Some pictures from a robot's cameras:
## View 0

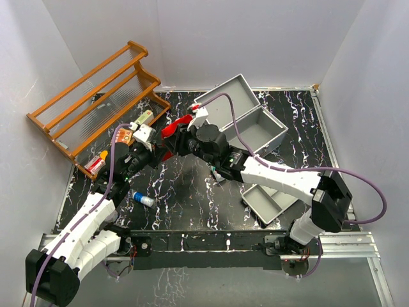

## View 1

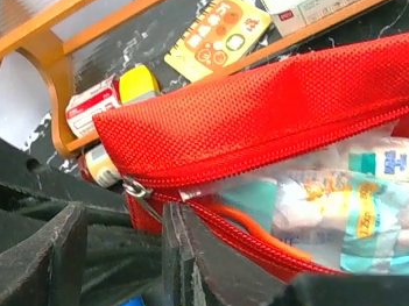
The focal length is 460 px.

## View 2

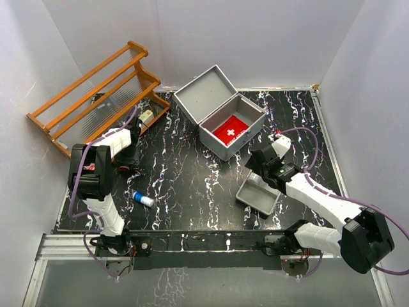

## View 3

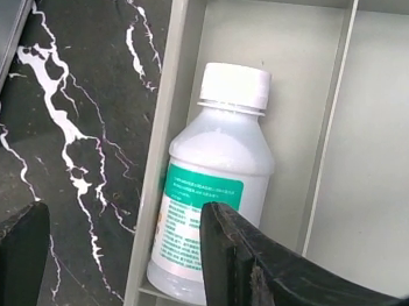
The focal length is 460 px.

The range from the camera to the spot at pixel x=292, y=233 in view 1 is 17 centimeters.
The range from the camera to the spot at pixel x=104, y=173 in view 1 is 47 centimeters.
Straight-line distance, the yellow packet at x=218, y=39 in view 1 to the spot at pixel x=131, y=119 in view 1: 39 centimeters.
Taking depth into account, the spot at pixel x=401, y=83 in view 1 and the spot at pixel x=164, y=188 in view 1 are 8 centimeters apart.
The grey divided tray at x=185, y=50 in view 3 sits 20 centimeters from the camera.
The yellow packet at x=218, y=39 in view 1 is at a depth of 51 centimeters.
